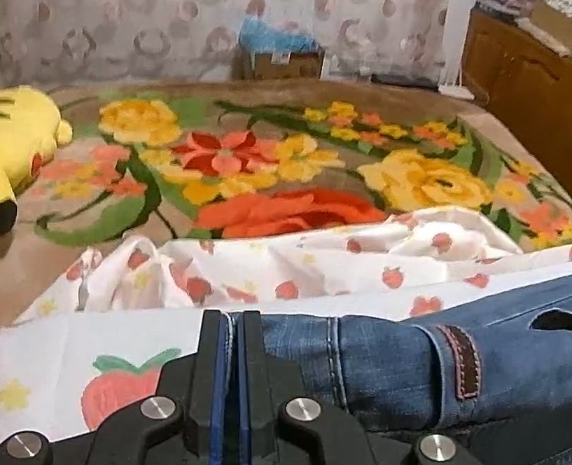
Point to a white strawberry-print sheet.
(75,365)
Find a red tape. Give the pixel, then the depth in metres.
not visible
